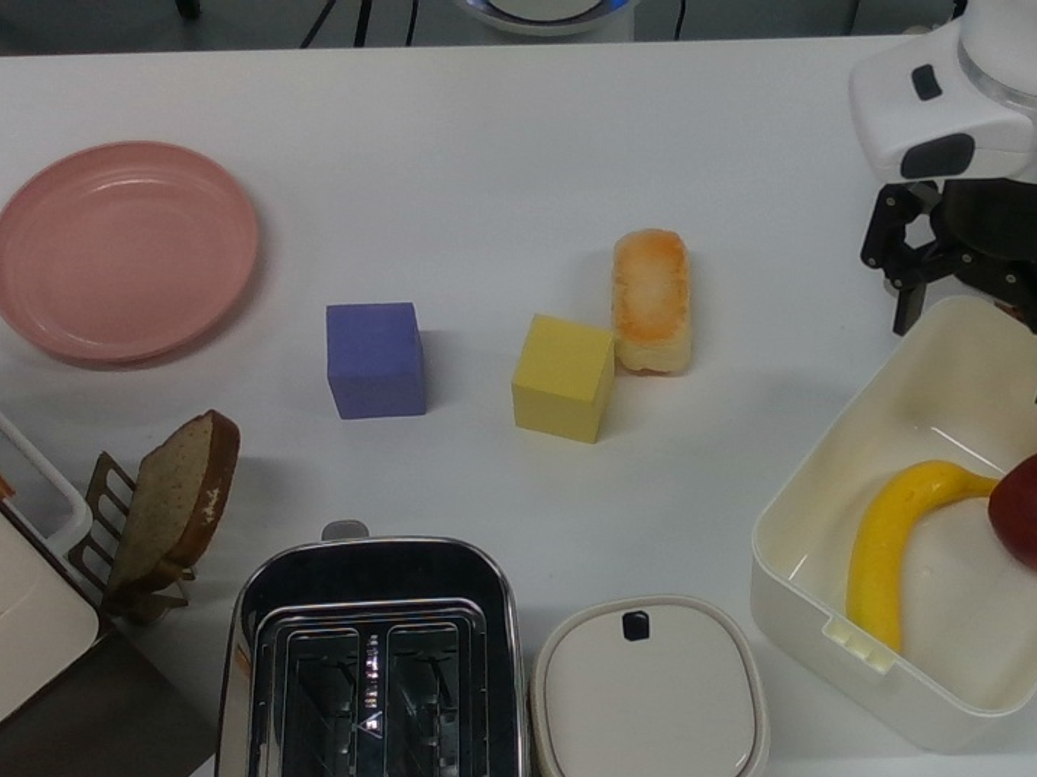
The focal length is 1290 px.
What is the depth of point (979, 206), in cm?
61.6
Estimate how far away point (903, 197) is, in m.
0.68
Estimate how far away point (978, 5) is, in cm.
54.8
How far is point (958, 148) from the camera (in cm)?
56.8
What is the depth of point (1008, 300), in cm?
68.2
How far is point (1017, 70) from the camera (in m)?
0.54
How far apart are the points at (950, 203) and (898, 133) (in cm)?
8.0
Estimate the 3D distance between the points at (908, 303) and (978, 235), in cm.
10.9
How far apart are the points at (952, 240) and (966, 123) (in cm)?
12.3
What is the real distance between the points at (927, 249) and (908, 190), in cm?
4.2
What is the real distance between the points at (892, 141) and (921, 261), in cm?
14.2
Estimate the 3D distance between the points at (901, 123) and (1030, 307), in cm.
14.7
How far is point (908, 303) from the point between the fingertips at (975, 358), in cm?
5.2
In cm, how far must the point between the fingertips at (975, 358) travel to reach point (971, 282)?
6.6
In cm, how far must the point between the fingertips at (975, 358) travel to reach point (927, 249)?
7.5
